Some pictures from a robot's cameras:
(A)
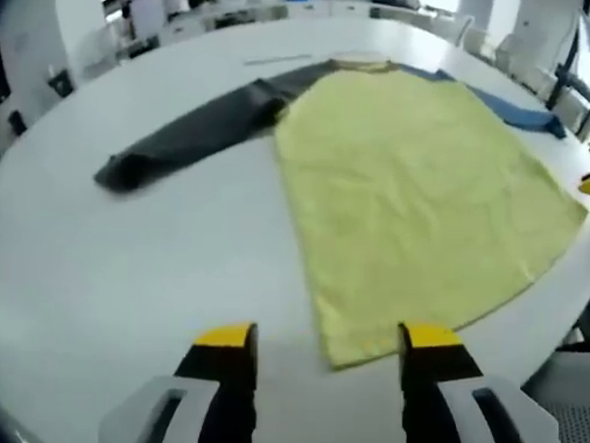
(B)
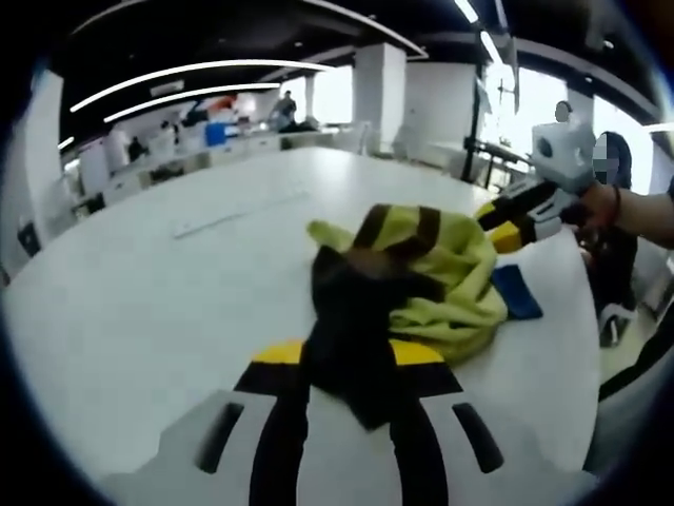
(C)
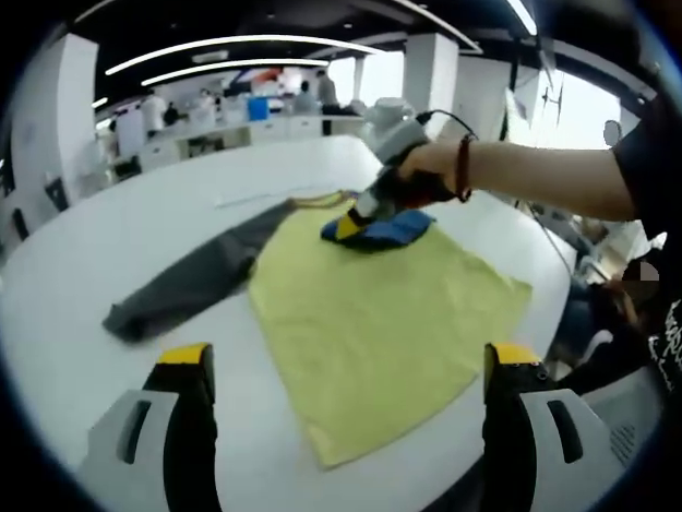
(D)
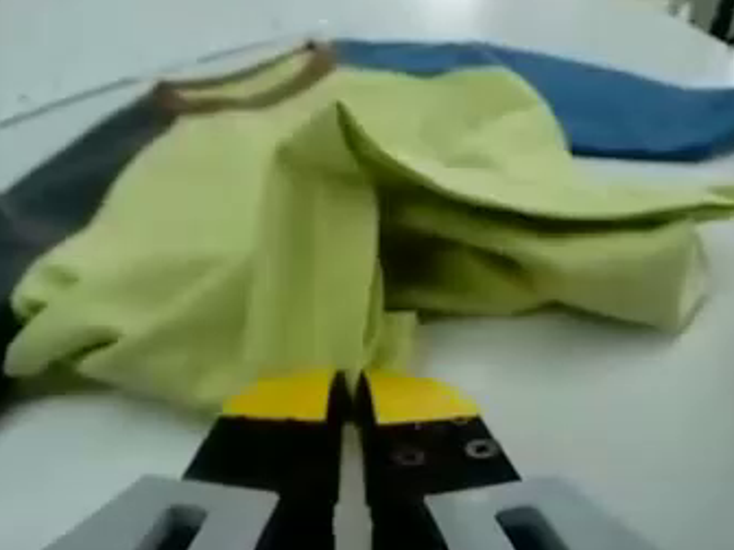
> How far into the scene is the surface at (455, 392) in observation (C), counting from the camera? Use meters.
Roughly 0.175 metres from the viewpoint.
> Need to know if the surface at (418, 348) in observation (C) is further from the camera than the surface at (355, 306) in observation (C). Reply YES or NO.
NO.
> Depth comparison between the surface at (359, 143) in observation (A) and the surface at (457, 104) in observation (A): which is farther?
The surface at (457, 104) in observation (A) is the farther one.
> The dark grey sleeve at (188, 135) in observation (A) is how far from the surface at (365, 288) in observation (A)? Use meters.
roughly 0.244 metres
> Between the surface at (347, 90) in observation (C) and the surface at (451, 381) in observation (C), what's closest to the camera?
Pretty sure it's the surface at (451, 381) in observation (C).
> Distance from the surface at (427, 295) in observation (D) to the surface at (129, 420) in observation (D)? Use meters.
Around 0.118 metres.
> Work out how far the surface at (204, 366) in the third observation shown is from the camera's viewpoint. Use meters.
0.077 metres or so.
